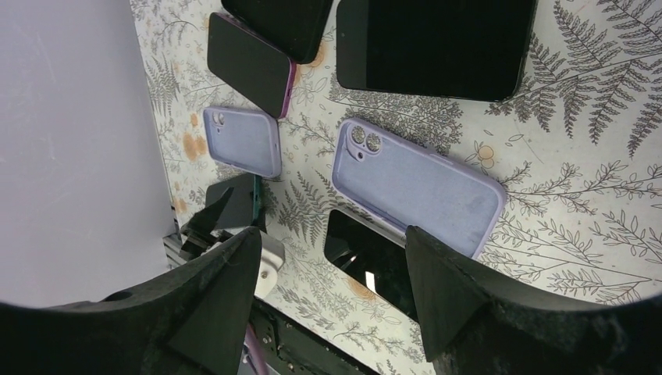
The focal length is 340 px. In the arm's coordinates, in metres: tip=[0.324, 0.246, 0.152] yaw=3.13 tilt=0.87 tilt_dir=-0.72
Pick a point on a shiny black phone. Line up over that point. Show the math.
Shiny black phone: pixel (424, 47)
Spot straight below the gripper: (460, 167)
Gap right in the picture: about -0.037 m
Gap up in the picture: about 0.082 m
Picture right, in the arm's axes = (cos(yaw), sin(yaw)) = (cos(3.13), sin(3.13)) = (-1.000, 0.012)
Picture up, in the arm's axes = (-sin(yaw), cos(yaw)) = (-0.012, -1.000)
Move = gap right * picture right + gap up * picture up = -0.037 * (-1.000, 0.012) + 0.082 * (-0.012, -1.000) = (0.036, -0.082) m
Goal = tip + move = (0.324, 0.246) + (0.036, -0.082) = (0.360, 0.164) m
Distance to move = sqrt(0.036^2 + (-0.082)^2) = 0.090 m
Lined up before the move (within 0.02 m)? 0.090 >= 0.02, so no
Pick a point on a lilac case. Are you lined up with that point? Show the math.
Lilac case: pixel (419, 191)
Spot straight below the gripper: (460, 167)
Gap right in the picture: about -0.035 m
Gap up in the picture: about -0.028 m
Picture right, in the arm's axes = (cos(yaw), sin(yaw)) = (cos(3.13), sin(3.13)) = (-1.000, 0.012)
Picture up, in the arm's axes = (-sin(yaw), cos(yaw)) = (-0.012, -1.000)
Move = gap right * picture right + gap up * picture up = -0.035 * (-1.000, 0.012) + (-0.028) * (-0.012, -1.000) = (0.035, 0.028) m
Goal = tip + move = (0.324, 0.246) + (0.035, 0.028) = (0.359, 0.274) m
Distance to move = sqrt(0.035^2 + 0.028^2) = 0.045 m
Lined up (within 0.02 m)? 0.045 >= 0.02, so no
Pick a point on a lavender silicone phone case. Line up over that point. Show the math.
Lavender silicone phone case: pixel (242, 129)
Spot straight below the gripper: (460, 167)
Gap right in the picture: about -0.286 m
Gap up in the picture: about -0.004 m
Picture right, in the arm's axes = (cos(yaw), sin(yaw)) = (cos(3.13), sin(3.13)) = (-1.000, 0.012)
Picture up, in the arm's axes = (-sin(yaw), cos(yaw)) = (-0.012, -1.000)
Move = gap right * picture right + gap up * picture up = -0.286 * (-1.000, 0.012) + (-0.004) * (-0.012, -1.000) = (0.286, 0.001) m
Goal = tip + move = (0.324, 0.246) + (0.286, 0.001) = (0.610, 0.247) m
Distance to move = sqrt(0.286^2 + 0.001^2) = 0.286 m
Lined up before the move (within 0.02 m)? 0.286 >= 0.02, so no
